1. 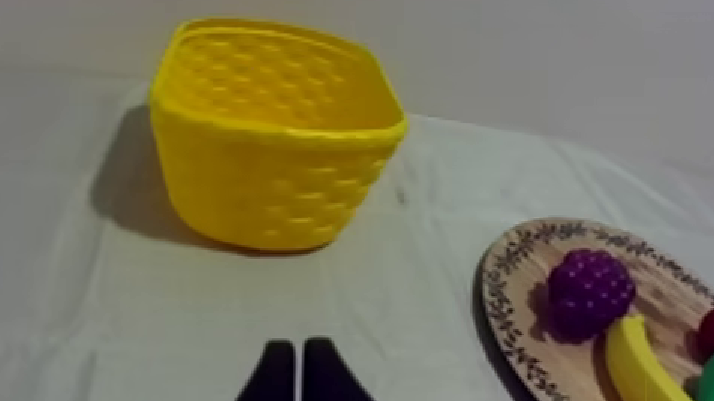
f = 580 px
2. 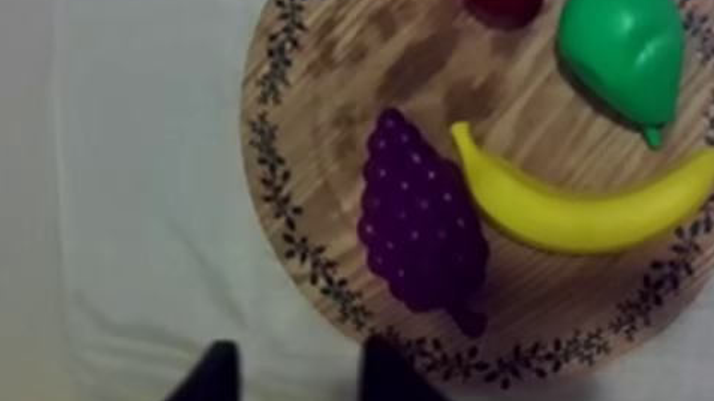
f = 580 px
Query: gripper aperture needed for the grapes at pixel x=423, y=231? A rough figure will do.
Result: Around 7 cm.
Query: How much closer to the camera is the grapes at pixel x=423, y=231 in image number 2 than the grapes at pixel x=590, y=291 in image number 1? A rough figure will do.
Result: 10 cm.
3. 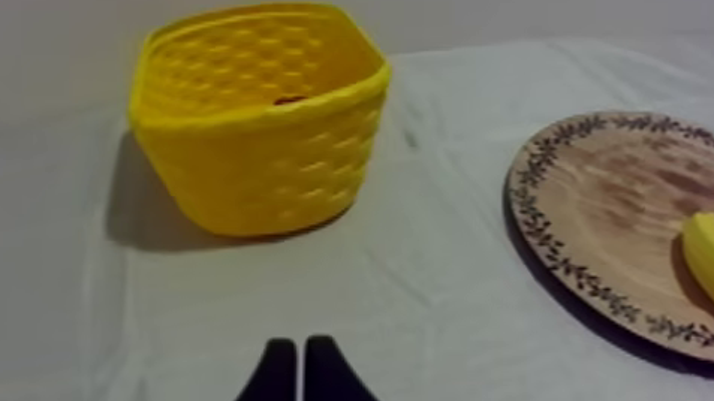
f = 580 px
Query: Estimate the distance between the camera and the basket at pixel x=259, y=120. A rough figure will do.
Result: Around 37 cm.
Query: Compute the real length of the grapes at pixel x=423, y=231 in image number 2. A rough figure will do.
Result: Around 12 cm.
